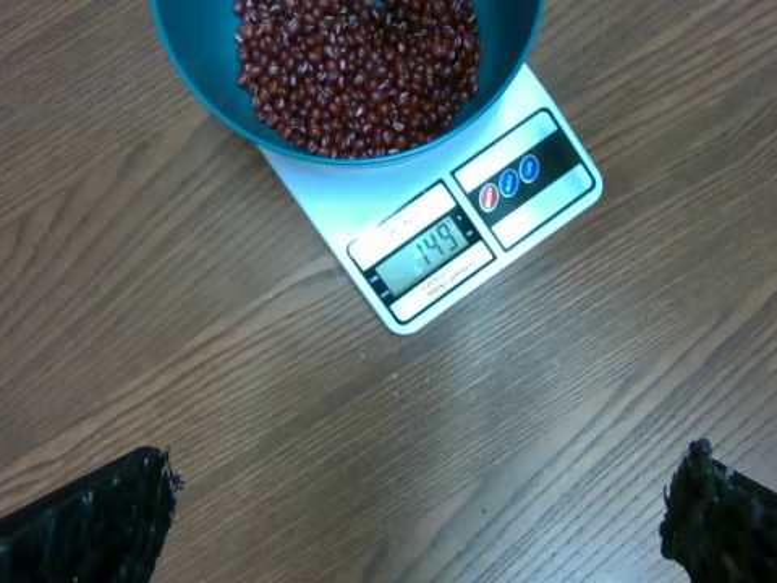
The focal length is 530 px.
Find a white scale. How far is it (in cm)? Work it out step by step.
Location: (424, 221)
Edges: (331, 247), (546, 94)
Size in the image = sqrt((546 - 331)^2 + (247 - 94)^2) = 264 px
Physical size: about 15.2 cm
Depth = focal length * physical size / size in the image = 530 * 15.2 / 264 = 30.5 cm
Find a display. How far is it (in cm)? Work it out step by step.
Location: (429, 251)
Edges: (384, 283), (459, 230)
Size in the image = sqrt((459 - 384)^2 + (283 - 230)^2) = 92 px
Physical size: about 5.3 cm
Depth = focal length * physical size / size in the image = 530 * 5.3 / 92 = 30.5 cm
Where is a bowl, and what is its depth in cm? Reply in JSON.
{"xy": [198, 23], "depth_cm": 24.6}
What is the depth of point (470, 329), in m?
0.318
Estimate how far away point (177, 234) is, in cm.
31.7
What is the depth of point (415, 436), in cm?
31.5
